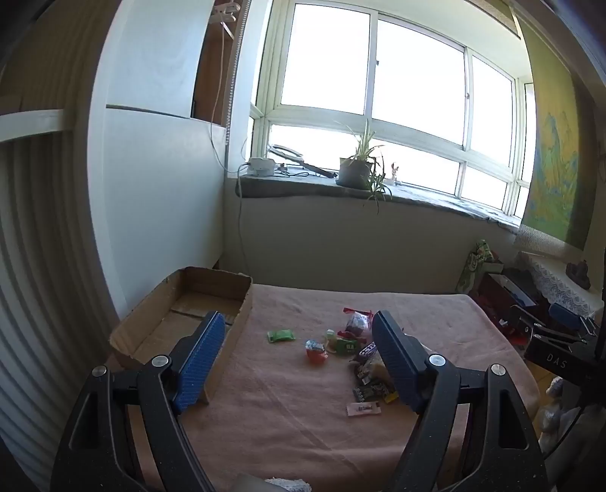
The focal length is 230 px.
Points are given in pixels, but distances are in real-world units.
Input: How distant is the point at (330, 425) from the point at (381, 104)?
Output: Best guess: 1.81 m.
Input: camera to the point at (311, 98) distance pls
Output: Around 1.37 m.
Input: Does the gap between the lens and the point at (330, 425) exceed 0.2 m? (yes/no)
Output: Yes.
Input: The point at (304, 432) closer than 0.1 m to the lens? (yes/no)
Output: No.
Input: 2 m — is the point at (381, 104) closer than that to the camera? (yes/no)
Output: Yes.
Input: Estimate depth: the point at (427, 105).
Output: It's roughly 1.34 m from the lens.
